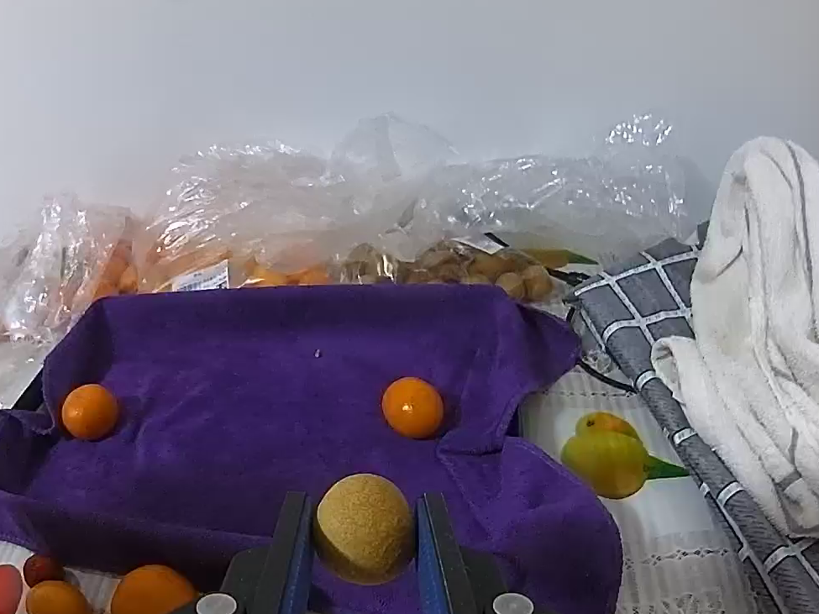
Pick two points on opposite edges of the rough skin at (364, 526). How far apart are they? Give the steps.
Physical size ~ 2.5 cm
Edges: (364, 474), (364, 585)
Apparent size = 585 - 474 = 111 px
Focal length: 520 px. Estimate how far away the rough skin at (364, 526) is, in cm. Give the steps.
Depth = focal length * physical size / apparent size = 520 * 2.5 / 111 = 11.7 cm
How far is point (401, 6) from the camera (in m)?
0.331
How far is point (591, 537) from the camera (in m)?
0.191
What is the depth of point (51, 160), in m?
0.449
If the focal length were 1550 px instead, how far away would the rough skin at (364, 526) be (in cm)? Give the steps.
Depth = focal length * physical size / apparent size = 1550 * 2.5 / 111 = 34.9 cm
